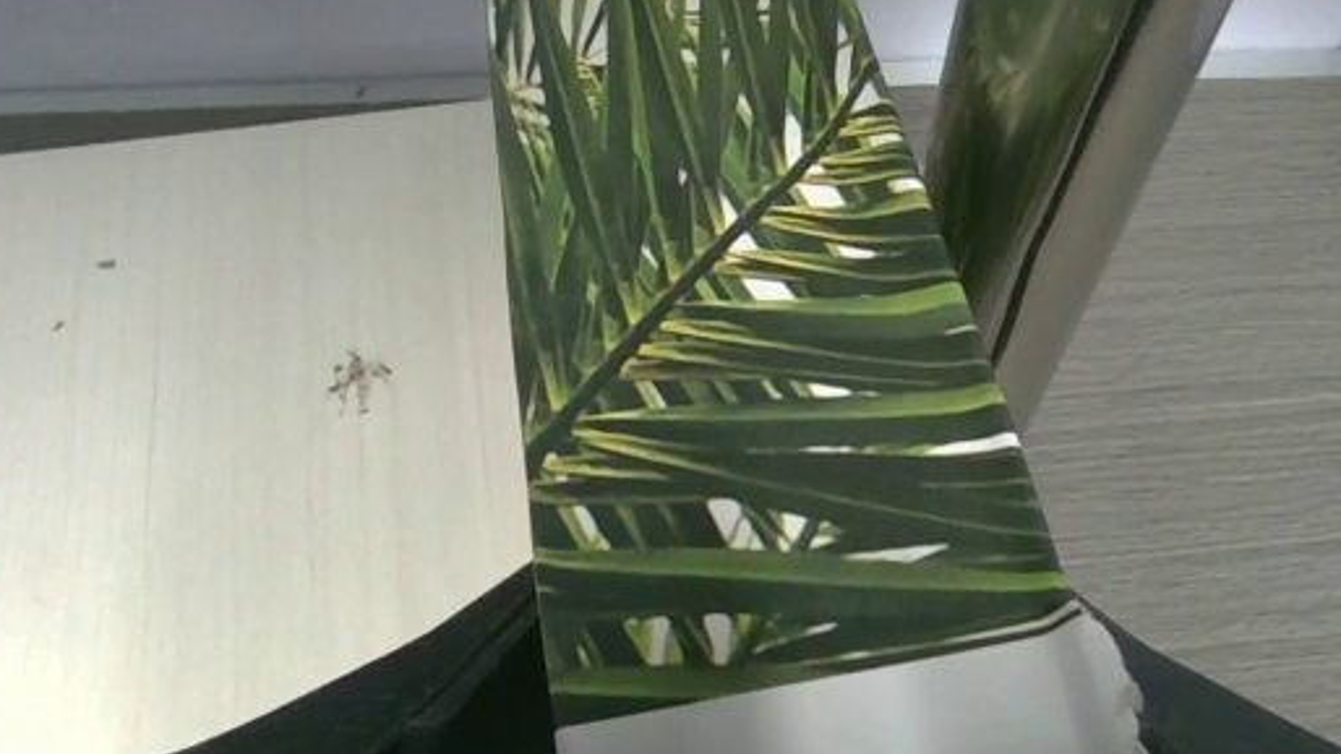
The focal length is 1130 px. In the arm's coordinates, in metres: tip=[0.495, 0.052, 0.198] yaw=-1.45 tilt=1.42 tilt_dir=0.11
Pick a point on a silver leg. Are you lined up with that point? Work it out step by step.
Silver leg: at (1097, 35)
Spot straight below the gripper: (782, 575)
Offset right in the image ≈ 0.021 m
Offset up in the image ≈ 0.012 m
Image right, in the arm's axes = (cos(yaw), sin(yaw)) = (cos(-1.45), sin(-1.45)) = (0.121, -0.993)
Image up, in the arm's axes = (-sin(yaw), cos(yaw)) = (0.993, 0.121)
Move = offset right × image right + offset up × image up = 0.021 × (0.121, -0.993) + 0.012 × (0.993, 0.121) = (0.014, -0.019) m
Goal = tip + move = (0.495, 0.052) + (0.014, -0.019) = (0.509, 0.033) m
Length of the move = √(0.014² + (-0.019)²) = 0.024 m
Lined up (within 0.02 m)? 0.024 ≥ 0.02, so no
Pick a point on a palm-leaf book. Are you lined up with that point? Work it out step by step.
Palm-leaf book: at (757, 377)
Spot straight below the gripper: (782, 575)
Offset right in the image ≈ -0.005 m
Offset up in the image ≈ -0.009 m (as if seen from straight overhead; perspective puts the point's pixel above the landing spot)
Image right, in the arm's axes = (cos(yaw), sin(yaw)) = (cos(-1.45), sin(-1.45)) = (0.121, -0.993)
Image up, in the arm's axes = (-sin(yaw), cos(yaw)) = (0.993, 0.121)
Move = offset right × image right + offset up × image up = -0.005 × (0.121, -0.993) + (-0.009) × (0.993, 0.121) = (-0.010, 0.004) m
Goal = tip + move = (0.495, 0.052) + (-0.010, 0.004) = (0.485, 0.056) m
Length of the move = √((-0.010)² + 0.004²) = 0.011 m
Lined up (within 0.02 m)? 0.011 < 0.02, so yes
